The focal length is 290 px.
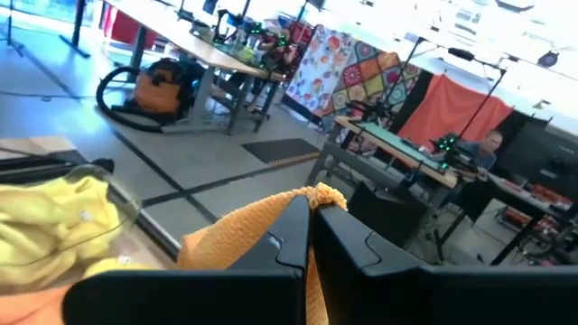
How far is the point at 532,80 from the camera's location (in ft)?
12.493

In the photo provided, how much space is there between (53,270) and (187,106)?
3055mm

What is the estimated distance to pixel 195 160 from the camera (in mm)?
2728

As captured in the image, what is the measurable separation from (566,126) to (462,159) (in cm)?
198.0

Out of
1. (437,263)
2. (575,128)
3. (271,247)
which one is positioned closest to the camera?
(271,247)

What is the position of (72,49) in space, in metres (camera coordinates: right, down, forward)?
(-2.836, -1.468, 3.850)

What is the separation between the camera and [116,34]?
4294mm

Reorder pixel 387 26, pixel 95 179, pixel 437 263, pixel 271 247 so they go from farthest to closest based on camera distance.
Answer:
pixel 387 26, pixel 437 263, pixel 95 179, pixel 271 247

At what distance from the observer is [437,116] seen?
13.186 feet

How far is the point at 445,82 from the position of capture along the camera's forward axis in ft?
13.067

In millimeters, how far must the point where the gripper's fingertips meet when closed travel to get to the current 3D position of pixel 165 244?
598

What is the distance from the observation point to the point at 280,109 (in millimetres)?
5540

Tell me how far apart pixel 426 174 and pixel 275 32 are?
8.448 ft

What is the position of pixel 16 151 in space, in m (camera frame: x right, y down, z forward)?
(-0.626, -0.021, 0.675)

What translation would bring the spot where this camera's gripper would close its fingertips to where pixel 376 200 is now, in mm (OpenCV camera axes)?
(649, 283, 2075)

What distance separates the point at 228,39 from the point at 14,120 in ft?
7.629

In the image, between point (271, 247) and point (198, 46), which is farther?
point (198, 46)

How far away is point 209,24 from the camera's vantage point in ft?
12.453

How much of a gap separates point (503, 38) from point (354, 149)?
105.68 inches

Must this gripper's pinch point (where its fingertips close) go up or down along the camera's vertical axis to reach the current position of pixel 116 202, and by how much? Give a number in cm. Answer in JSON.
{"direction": "down", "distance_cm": 6.6}

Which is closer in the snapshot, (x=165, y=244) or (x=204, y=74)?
(x=165, y=244)

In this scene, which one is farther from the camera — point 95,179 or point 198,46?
point 198,46

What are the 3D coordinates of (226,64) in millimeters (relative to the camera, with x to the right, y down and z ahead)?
(-580, -910, 2797)

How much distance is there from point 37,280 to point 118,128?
2532mm

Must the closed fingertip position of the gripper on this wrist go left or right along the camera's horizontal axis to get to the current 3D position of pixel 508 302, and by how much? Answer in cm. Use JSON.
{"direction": "right", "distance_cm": 1.7}

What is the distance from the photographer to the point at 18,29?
3.639 m

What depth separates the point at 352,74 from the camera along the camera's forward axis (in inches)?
197.54
